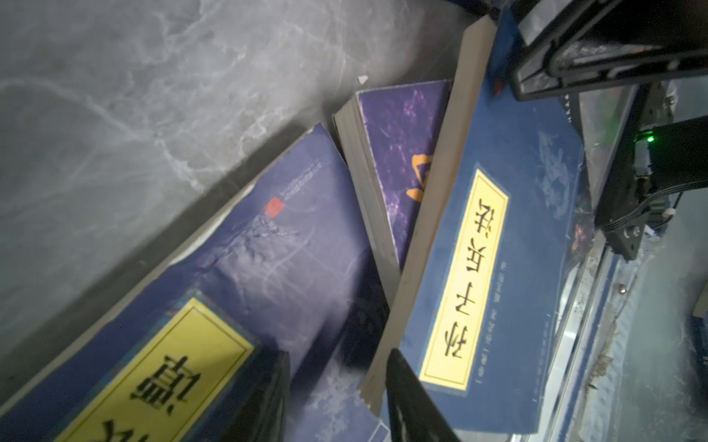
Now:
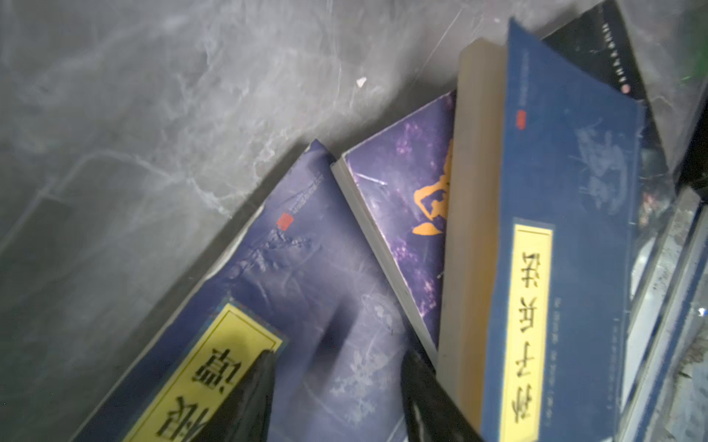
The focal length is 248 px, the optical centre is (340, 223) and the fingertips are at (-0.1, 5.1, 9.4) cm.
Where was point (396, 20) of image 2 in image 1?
[400, 30]
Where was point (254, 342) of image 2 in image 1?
[220, 348]
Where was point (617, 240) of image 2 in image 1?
[557, 244]
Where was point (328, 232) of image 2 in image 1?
[319, 226]
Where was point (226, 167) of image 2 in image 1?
[207, 135]
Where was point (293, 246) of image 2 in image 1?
[280, 237]
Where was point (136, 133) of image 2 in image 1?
[92, 69]
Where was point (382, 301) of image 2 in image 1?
[365, 308]
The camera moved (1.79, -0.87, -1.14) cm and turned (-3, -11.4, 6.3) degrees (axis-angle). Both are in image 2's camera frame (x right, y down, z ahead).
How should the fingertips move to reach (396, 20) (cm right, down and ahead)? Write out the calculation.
In image 1: (400, 30)
Lens distortion: small
Corrected for the turn = (400, 30) rotated by (3, 11.4, -6.3) degrees = (434, -14)
Disparity in x = 434 - 396 = 38 px
Pixels from centre = 434 - 340 = 94 px
Depth = (focal length * move right - pixels from centre * move ahead) / disparity = (248 * 1.79 - 94 * (-1.14)) / 38 = (443.92 - (-107.16)) / 38 = 551.08 / 38 = 14.5 cm
Right of the camera: about 3.3 cm
Down from the camera: about -11.1 cm
From the fingertips = (right, down, depth) - fingertips = (3.3, -11.1, 14.5) - (-0.1, 5.1, 9.4) = (3.4, -16.2, 5.1) cm
Between the fingers? no
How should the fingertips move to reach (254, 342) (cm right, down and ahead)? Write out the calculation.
In image 1: (220, 348)
Lens distortion: small
Corrected for the turn = (220, 348) rotated by (3, 11.4, -6.3) degrees = (290, 333)
Disparity in x = 290 - 254 = 36 px
Pixels from centre = 290 - 340 = -50 px
Depth = (focal length * move right - pixels from centre * move ahead) / disparity = (248 * 1.79 - (-50) * (-1.14)) / 36 = (443.92 - 57) / 36 = 386.92 / 36 = 10.7 cm
Right of the camera: about -3.7 cm
Down from the camera: about 4.9 cm
From the fingertips = (right, down, depth) - fingertips = (-3.7, 4.9, 10.7) - (-0.1, 5.1, 9.4) = (-3.6, -0.2, 1.3) cm
Between the fingers? maybe
